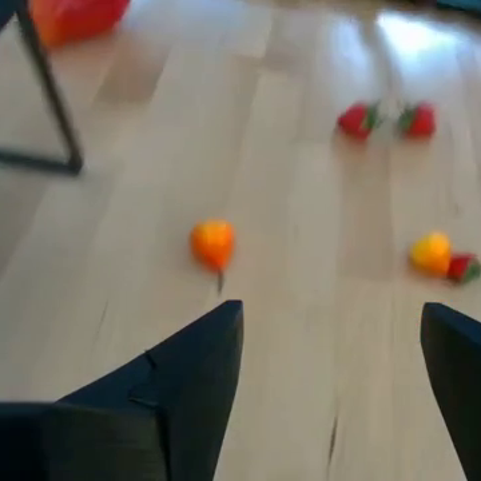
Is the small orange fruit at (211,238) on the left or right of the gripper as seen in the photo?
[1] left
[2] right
1
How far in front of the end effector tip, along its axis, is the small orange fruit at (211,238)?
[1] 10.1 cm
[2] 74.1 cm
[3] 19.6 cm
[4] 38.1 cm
3
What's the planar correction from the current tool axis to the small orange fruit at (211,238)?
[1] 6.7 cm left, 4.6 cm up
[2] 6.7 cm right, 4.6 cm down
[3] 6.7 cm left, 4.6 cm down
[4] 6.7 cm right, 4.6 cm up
3
